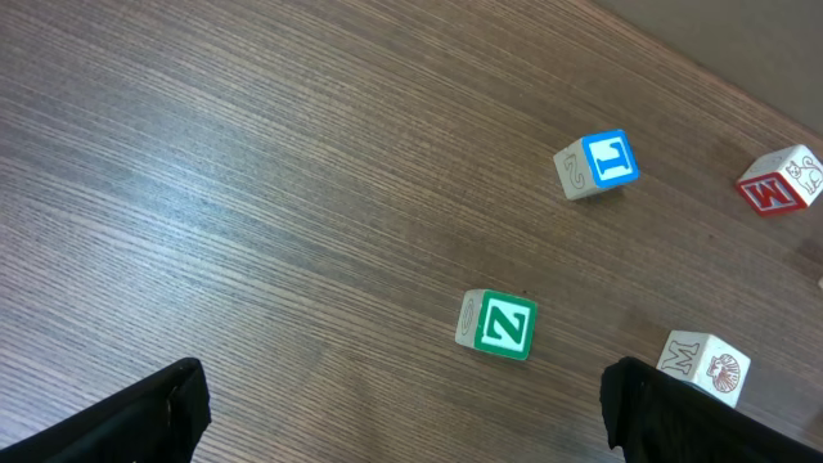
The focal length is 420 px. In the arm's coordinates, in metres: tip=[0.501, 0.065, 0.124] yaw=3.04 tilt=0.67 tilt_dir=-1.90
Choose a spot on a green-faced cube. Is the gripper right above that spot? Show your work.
Green-faced cube: at (495, 323)
Spot straight below the gripper: (365, 342)
Error right in the image ≈ 0.062 m
Error up in the image ≈ 0.011 m
Image right, in the arm's axes = (cos(yaw), sin(yaw)) = (cos(3.04), sin(3.04)) = (-0.995, 0.101)
Image up, in the arm's axes = (-sin(yaw), cos(yaw)) = (-0.101, -0.995)
Move = error right * image right + error up * image up = 0.062 * (-0.995, 0.101) + 0.011 * (-0.101, -0.995) = (-0.063, -0.005) m
Target = tip + move = (0.501, 0.065) + (-0.063, -0.005) = (0.438, 0.060) m
Distance to move = sqrt((-0.063)^2 + (-0.005)^2) = 0.063 m
Lined up (within 0.02 m)? 0.063 >= 0.02, so no
